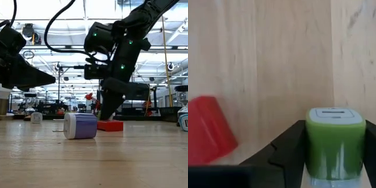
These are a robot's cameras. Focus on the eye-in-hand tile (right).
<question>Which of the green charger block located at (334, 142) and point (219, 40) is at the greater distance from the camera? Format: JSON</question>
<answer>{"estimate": "point (219, 40)"}</answer>
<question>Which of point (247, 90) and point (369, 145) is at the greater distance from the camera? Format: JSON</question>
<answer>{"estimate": "point (247, 90)"}</answer>
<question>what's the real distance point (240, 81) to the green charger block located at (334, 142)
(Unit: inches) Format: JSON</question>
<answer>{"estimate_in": 2.6}</answer>
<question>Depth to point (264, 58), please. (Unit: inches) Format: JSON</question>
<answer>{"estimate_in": 4.6}</answer>
